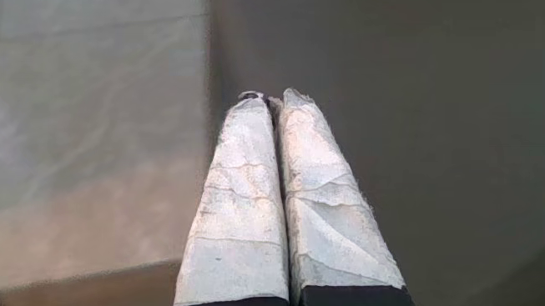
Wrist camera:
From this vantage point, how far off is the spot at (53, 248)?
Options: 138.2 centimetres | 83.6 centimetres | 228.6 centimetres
83.6 centimetres
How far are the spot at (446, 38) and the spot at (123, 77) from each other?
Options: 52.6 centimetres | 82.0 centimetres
82.0 centimetres
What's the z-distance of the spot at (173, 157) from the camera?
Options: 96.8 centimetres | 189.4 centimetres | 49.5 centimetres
96.8 centimetres
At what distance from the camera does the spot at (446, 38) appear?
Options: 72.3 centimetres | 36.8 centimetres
36.8 centimetres
